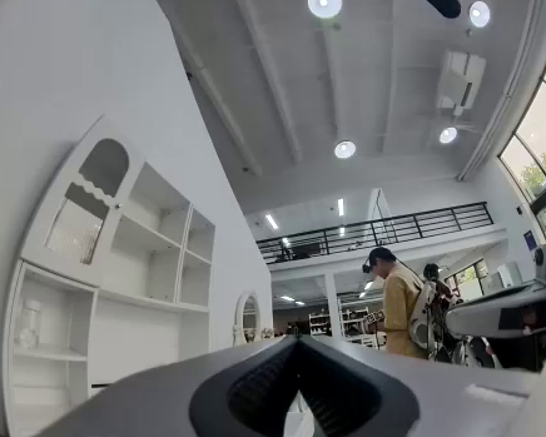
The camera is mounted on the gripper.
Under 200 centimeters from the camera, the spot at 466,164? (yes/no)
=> No
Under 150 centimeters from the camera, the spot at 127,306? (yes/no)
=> Yes
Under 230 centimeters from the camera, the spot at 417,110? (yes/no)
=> No
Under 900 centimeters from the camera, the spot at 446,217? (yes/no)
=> Yes
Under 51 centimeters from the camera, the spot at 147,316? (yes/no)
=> No
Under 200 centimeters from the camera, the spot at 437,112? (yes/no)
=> No
